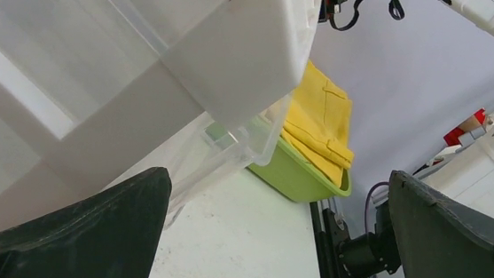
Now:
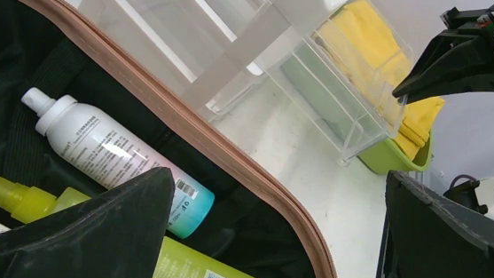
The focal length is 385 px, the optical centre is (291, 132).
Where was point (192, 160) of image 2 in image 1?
out of view
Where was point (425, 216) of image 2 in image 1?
on the gripper
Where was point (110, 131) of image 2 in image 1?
out of view
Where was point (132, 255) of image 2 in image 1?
on the gripper
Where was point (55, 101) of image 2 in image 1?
out of view
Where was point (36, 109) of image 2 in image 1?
out of view
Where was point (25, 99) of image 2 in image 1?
out of view
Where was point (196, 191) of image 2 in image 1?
out of view
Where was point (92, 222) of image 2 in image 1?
on the gripper
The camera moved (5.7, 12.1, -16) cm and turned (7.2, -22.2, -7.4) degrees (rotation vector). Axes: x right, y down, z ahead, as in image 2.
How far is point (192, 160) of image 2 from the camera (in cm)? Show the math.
Match in image 1: out of view, so can't triangulate
Estimated depth ≈ 31.7 cm
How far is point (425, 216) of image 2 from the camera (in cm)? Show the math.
Match in image 1: it moves with the camera, so can't triangulate
Estimated depth ≈ 10.4 cm
